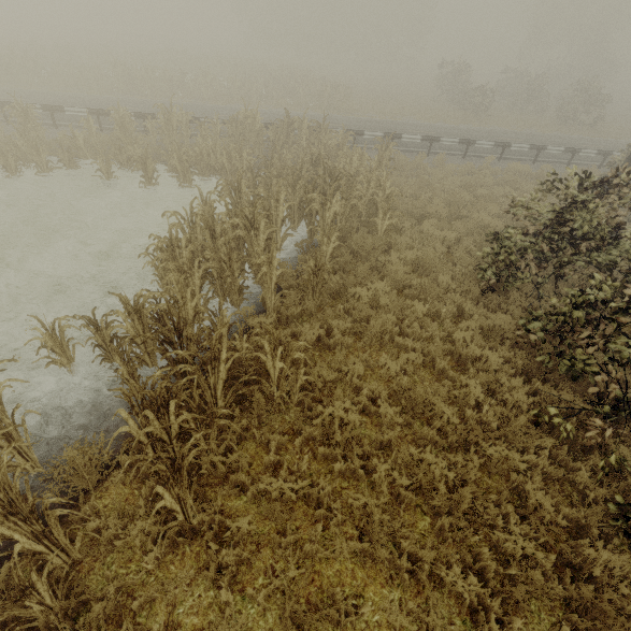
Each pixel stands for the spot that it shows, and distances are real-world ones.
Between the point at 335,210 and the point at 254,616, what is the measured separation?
860 cm

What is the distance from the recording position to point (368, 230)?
10611 mm

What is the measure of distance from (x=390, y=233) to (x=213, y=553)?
7.84 m

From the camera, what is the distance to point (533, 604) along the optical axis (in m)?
4.23

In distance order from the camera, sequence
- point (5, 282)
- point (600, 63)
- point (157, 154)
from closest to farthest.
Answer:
point (5, 282) → point (157, 154) → point (600, 63)

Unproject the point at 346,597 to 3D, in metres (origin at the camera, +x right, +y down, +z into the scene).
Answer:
(0.35, 3.23, 4.07)

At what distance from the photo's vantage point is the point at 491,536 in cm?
452

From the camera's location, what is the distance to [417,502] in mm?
4946

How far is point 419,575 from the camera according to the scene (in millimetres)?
4128

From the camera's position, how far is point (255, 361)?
19.6 feet

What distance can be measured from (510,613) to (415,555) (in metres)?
1.05

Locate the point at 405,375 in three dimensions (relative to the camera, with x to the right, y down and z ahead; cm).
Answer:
(171, 113, 661)

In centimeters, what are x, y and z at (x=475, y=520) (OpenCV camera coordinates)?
(205, 263, 455)

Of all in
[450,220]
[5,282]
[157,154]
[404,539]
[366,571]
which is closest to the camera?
[366,571]

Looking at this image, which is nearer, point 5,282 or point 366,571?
point 366,571

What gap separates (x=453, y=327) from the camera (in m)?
7.66

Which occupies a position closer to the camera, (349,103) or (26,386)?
(26,386)

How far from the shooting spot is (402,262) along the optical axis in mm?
8735
